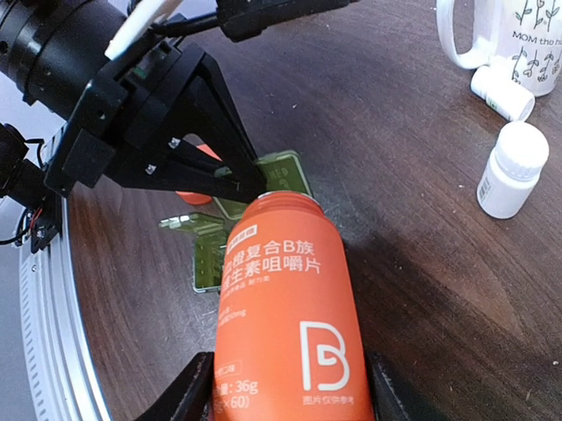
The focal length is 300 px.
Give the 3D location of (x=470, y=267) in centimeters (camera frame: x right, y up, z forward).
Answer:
(11.0, -3.5, 15.1)

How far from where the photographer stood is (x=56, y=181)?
0.098 meters

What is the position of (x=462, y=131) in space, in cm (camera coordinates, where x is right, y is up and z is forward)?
(13.5, 5.9, 19.5)

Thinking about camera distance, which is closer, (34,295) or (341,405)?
(341,405)

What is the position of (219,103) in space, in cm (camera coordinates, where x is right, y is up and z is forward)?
(-3.2, 5.1, 13.6)

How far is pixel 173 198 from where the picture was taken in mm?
257

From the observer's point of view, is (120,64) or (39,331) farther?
(39,331)

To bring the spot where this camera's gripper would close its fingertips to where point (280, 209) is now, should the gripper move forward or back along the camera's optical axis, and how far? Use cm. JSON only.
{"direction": "forward", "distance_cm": 2.3}

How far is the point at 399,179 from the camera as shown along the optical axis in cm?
19.4

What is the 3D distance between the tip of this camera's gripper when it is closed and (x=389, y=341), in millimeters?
82

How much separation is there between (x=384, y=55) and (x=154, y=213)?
0.272 meters

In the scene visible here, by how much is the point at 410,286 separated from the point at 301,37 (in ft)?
1.018

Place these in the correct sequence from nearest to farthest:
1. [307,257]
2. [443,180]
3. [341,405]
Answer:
[341,405], [307,257], [443,180]

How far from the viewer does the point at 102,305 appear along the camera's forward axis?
227 millimetres

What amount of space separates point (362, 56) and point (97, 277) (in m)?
0.343

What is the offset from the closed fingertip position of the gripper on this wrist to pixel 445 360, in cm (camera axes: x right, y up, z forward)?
(8.6, -2.9, 4.0)

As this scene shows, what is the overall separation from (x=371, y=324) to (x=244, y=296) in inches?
3.93

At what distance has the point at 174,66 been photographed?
0.353 ft

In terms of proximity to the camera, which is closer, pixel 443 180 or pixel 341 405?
pixel 341 405

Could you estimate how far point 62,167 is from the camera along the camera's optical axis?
0.093 metres

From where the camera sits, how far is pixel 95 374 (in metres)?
0.193

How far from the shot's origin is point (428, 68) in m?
0.235

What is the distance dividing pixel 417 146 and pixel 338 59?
0.141m

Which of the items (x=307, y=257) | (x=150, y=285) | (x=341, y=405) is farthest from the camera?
(x=150, y=285)

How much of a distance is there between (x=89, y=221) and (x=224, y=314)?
287mm

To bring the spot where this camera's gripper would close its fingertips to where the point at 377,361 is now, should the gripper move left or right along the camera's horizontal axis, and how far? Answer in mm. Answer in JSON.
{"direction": "right", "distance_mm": 27}

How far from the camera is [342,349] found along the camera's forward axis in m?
0.077
